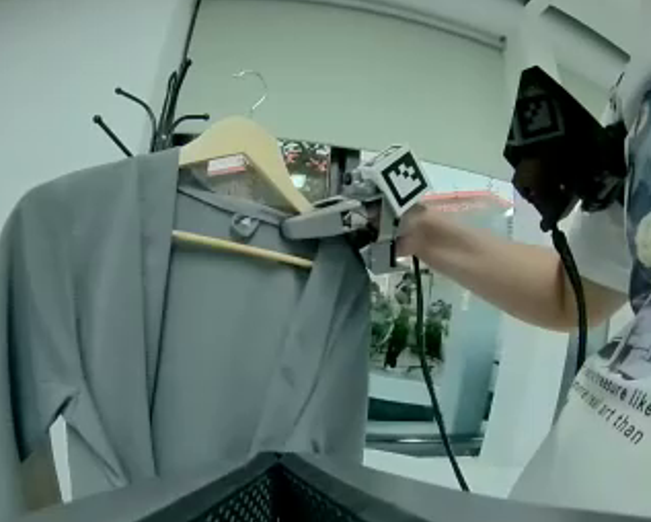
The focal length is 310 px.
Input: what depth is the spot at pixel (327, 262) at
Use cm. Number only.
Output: 39.4
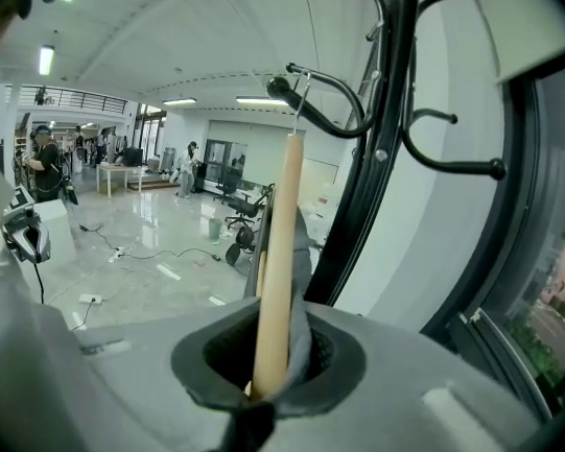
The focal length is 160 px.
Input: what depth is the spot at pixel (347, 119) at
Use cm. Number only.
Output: 279.3
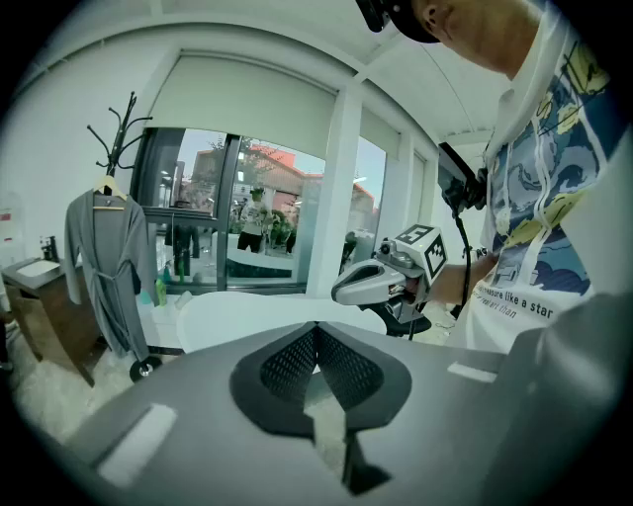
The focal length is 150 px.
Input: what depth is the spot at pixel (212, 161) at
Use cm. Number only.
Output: 91.3
